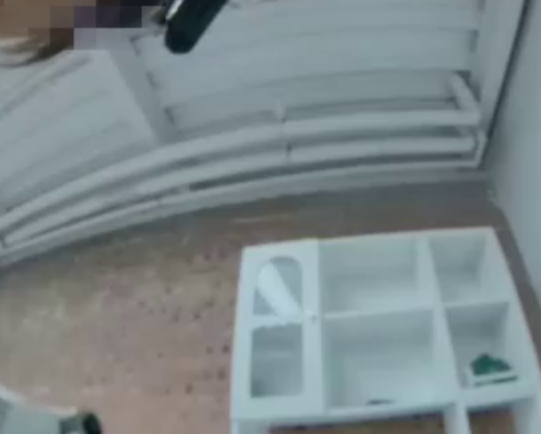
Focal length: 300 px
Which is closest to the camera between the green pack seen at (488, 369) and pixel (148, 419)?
green pack seen at (488, 369)
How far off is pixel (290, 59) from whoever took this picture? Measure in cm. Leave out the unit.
166.7
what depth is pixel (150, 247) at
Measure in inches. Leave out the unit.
75.8
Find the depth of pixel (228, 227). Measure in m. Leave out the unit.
1.823
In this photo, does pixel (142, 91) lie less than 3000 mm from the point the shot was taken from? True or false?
true
